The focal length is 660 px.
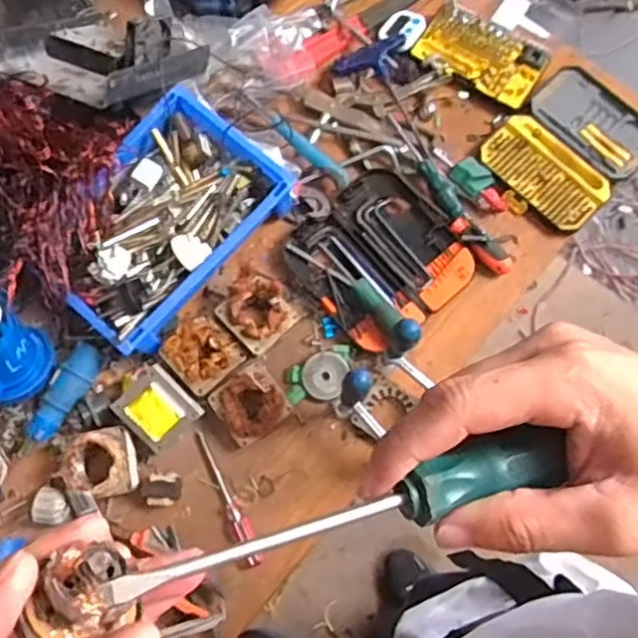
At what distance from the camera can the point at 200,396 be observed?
856mm

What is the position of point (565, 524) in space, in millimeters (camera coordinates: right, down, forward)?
(78, 65, 208)

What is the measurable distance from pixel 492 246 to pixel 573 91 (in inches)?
11.86

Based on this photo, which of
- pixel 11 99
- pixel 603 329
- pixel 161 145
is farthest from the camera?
pixel 603 329

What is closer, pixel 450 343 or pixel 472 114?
pixel 450 343

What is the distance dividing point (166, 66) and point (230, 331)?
441mm

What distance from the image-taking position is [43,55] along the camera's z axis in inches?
36.17

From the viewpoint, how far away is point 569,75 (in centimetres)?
98.9

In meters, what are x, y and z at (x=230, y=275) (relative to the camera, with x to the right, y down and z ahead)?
(-0.123, -0.061, 0.930)

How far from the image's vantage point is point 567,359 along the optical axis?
0.21 meters

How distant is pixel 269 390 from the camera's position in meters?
0.84

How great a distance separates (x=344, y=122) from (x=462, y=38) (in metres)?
0.24

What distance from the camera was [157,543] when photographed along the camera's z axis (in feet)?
2.74

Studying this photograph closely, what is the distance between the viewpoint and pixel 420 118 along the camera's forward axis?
39.17 inches

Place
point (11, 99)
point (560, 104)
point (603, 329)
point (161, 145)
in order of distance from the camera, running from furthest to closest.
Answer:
point (603, 329)
point (560, 104)
point (161, 145)
point (11, 99)

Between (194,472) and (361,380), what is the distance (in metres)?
0.29

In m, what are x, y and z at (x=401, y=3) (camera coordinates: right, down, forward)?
(0.132, -0.504, 1.040)

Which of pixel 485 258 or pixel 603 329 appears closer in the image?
pixel 485 258

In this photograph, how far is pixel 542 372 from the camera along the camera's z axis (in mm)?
208

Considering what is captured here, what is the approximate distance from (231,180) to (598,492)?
743mm

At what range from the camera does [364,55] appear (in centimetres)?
98.9

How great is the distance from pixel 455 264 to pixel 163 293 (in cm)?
39.0

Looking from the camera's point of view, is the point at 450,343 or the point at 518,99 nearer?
the point at 450,343
